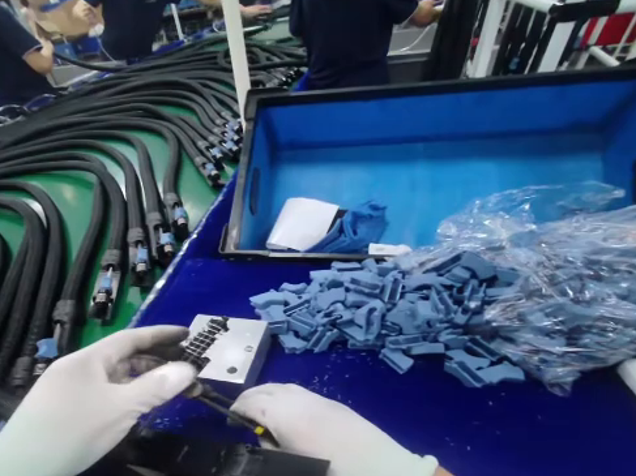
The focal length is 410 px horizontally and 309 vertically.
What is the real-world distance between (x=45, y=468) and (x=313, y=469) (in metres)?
0.156

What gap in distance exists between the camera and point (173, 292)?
590 millimetres

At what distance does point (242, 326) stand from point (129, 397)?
208mm

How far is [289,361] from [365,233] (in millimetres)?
419

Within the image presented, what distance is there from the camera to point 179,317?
55.2 centimetres

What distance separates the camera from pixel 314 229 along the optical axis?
2.646ft

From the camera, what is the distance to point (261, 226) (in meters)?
0.806

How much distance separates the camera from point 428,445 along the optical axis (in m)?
0.352

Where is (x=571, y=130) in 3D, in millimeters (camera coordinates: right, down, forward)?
(430, -231, 889)

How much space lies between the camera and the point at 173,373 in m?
0.245

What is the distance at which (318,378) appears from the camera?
42.3 cm

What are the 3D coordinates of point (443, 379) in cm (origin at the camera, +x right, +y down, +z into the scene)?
(13.2, 19.5, 42.5)

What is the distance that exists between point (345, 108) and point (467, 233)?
36.5cm

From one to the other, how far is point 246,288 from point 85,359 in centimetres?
36.9

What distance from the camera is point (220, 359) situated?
391mm

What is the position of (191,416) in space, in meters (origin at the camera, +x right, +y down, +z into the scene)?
(-0.130, 0.244, 0.373)

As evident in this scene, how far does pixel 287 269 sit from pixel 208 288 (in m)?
0.127

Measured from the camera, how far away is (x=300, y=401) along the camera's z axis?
0.896 feet
